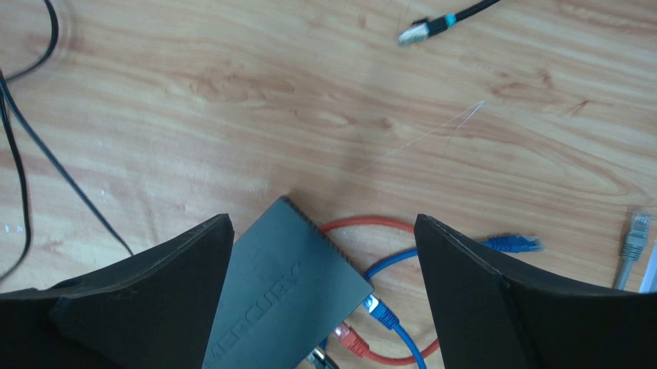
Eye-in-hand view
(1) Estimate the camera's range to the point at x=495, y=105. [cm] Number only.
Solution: 27.5
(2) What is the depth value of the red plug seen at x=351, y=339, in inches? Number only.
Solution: 10.1
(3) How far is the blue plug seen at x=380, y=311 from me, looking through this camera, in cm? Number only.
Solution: 25.3
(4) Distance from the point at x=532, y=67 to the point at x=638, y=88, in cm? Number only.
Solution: 9.5
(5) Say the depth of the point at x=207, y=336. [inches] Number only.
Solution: 4.7
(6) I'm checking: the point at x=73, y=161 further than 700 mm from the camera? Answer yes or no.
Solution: No
